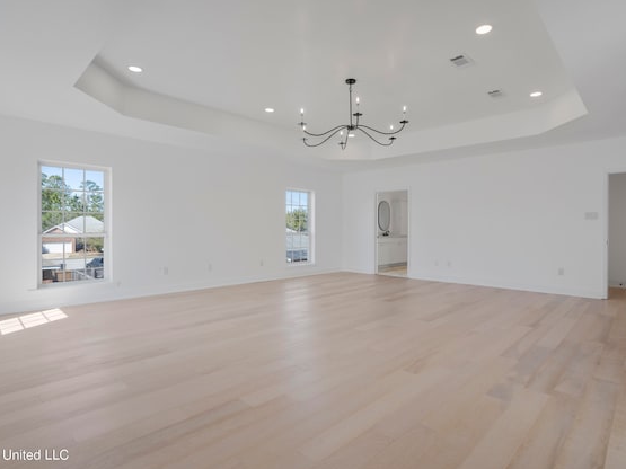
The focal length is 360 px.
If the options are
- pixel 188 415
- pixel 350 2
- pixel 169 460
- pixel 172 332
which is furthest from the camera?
pixel 172 332

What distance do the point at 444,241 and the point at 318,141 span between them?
325 centimetres

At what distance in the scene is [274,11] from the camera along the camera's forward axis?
116 inches

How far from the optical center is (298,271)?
26.7 ft

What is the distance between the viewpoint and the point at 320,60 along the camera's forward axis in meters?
3.79

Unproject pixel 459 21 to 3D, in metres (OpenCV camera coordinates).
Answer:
(1.25, -1.80, 3.01)

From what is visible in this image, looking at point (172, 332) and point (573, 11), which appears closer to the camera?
point (573, 11)

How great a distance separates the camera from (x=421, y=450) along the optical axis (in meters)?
1.74

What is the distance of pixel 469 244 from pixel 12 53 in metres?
6.91

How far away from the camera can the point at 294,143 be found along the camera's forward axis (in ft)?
22.0

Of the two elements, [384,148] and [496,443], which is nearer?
[496,443]

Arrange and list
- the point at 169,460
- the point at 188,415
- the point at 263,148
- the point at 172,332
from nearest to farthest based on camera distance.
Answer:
the point at 169,460 < the point at 188,415 < the point at 172,332 < the point at 263,148

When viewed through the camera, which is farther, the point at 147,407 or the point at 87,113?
the point at 87,113

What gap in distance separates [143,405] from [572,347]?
352 cm

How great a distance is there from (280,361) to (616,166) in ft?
19.2

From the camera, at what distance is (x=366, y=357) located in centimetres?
301

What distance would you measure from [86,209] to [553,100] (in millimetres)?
6904

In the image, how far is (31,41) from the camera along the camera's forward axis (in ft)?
9.62

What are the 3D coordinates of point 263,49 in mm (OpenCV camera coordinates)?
(-482, -1825, 3588)

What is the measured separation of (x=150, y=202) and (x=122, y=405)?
431 centimetres

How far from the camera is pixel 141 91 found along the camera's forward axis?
4781 millimetres

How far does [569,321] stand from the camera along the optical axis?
13.3ft

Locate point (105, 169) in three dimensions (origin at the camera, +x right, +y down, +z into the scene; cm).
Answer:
(-315, -99, 567)
